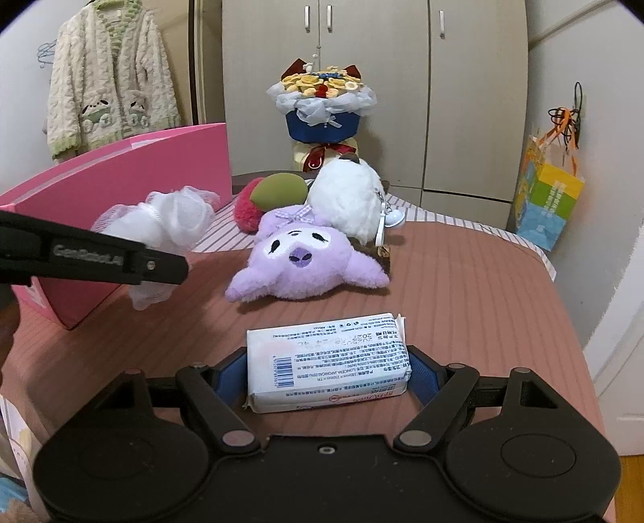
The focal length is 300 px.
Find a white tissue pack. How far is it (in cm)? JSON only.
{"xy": [326, 358], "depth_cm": 12.3}
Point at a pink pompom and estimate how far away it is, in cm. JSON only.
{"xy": [248, 213], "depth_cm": 28.1}
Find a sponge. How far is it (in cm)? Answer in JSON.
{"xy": [173, 221], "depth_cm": 16.0}
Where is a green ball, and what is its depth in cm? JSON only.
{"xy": [282, 193], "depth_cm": 25.8}
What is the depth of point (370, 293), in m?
0.22
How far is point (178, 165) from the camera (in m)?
0.27
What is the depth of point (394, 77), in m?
0.76
